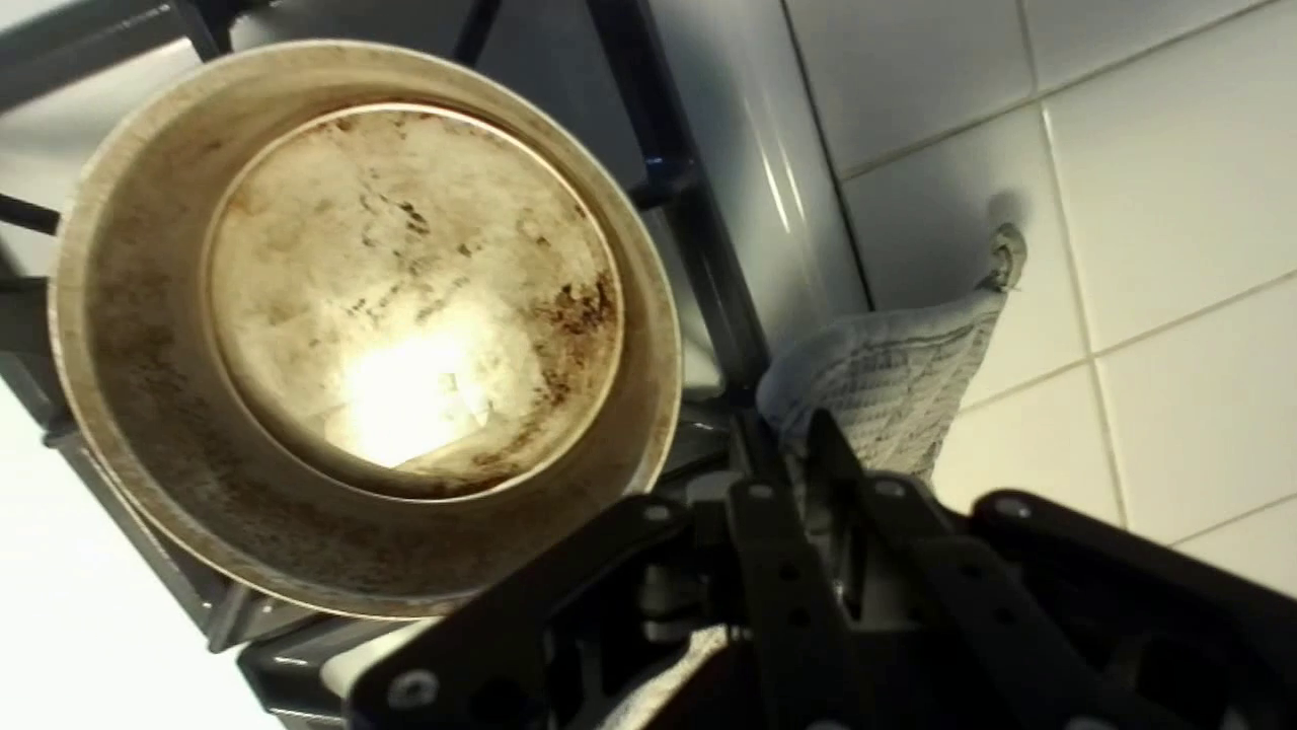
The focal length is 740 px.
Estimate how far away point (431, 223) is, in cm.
24.1
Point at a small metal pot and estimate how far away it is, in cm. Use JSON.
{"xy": [367, 333], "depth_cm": 25.2}
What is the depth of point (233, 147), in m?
0.214
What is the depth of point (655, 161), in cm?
27.3
